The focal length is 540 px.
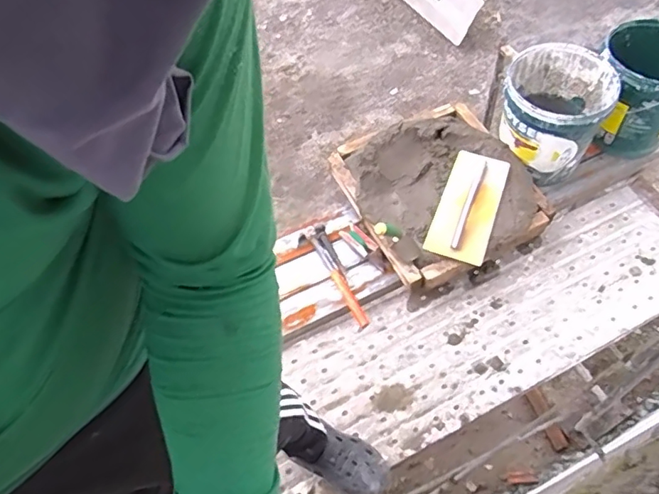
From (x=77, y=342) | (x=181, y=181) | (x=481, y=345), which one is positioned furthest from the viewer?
(x=481, y=345)

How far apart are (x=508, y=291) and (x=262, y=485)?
1.267 m

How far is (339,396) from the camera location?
1405mm

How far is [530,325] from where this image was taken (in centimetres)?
145.8

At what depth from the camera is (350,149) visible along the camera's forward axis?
5.487 feet

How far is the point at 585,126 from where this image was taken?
1.411 metres

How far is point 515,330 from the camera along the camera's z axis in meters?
1.455

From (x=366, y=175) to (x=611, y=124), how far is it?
77.2 centimetres

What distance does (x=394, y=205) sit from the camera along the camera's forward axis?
1539mm

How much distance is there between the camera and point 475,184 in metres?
1.492

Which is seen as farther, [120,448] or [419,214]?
[419,214]

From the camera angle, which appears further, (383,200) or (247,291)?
(383,200)

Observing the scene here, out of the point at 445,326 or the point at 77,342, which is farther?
the point at 445,326

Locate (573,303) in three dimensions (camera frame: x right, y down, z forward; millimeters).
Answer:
(695, 161, 1490)

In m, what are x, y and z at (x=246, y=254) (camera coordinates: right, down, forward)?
(-0.054, 0.005, 0.362)

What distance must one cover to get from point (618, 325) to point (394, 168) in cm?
76.3

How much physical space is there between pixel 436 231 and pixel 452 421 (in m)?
0.494

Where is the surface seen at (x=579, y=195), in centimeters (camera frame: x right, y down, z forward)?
(80.9, -16.6, 167.9)

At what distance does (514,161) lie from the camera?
1.512m

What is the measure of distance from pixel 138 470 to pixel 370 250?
1.017 m

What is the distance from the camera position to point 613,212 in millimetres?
1610

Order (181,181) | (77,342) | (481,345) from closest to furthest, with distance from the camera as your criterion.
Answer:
(181,181) < (77,342) < (481,345)

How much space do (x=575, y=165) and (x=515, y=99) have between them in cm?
31.0
